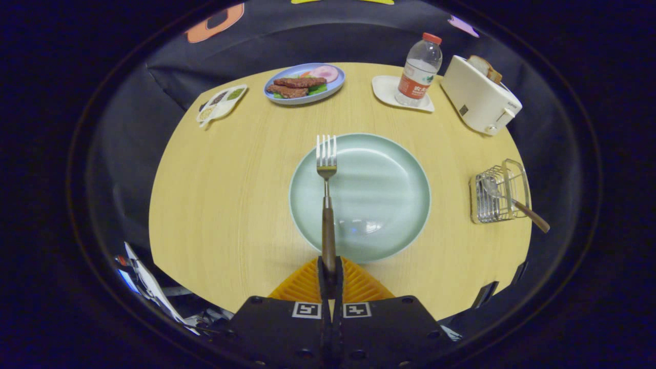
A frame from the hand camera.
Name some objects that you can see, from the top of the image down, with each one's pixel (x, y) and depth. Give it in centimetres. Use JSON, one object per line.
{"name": "grilled brown meat", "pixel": [306, 82], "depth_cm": 30.0}
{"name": "blue oval plate", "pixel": [333, 87], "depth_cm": 32.8}
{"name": "grilled brown meat", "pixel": [287, 92], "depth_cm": 30.1}
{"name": "light green plate", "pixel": [380, 193], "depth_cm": 24.5}

